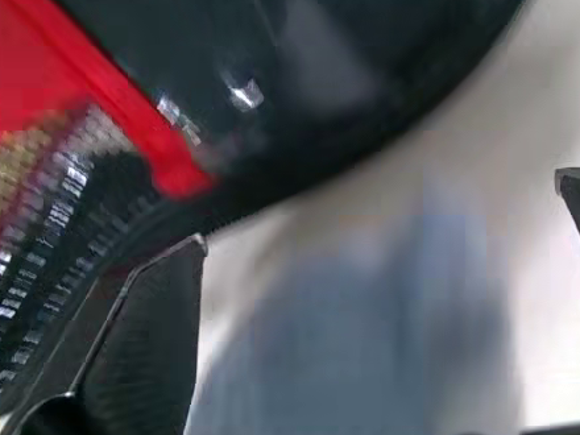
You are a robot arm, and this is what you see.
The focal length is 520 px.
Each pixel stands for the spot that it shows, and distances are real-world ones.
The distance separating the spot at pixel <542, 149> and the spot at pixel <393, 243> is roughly 5 centimetres.
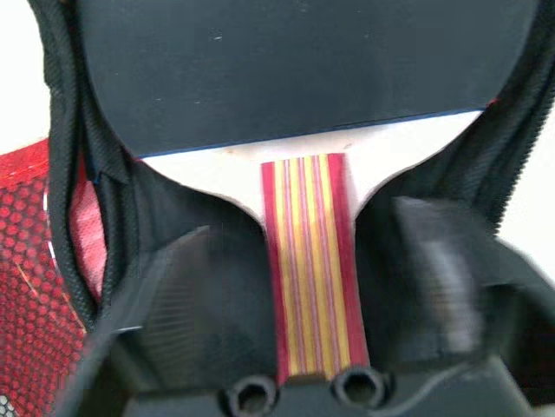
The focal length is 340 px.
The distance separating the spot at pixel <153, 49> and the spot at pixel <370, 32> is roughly 7 centimetres.
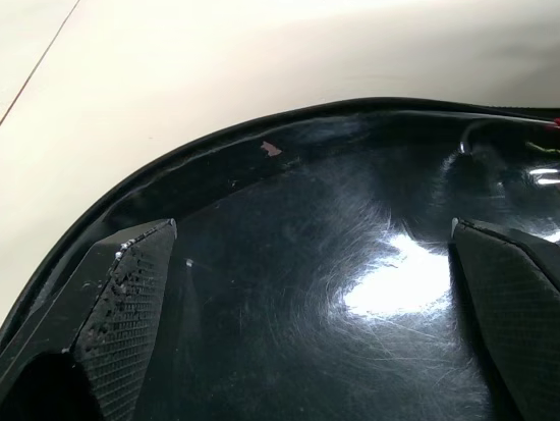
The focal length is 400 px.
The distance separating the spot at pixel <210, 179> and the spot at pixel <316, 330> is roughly 5 centimetres.
